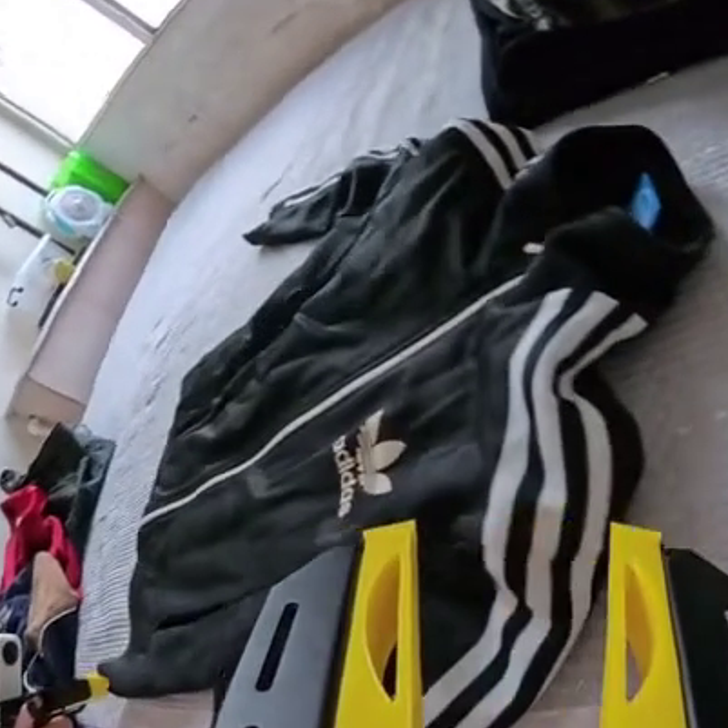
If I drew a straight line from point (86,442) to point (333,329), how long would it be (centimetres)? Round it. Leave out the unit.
85

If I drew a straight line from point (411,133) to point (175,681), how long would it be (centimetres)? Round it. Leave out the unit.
64

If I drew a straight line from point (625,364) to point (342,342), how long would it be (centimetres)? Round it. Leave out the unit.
24

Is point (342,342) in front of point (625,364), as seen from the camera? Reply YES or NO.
NO.

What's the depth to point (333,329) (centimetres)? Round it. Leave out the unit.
44

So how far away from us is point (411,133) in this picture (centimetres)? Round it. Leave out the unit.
63

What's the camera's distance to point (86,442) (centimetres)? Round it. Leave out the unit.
105

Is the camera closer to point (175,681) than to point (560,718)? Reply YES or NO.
NO.

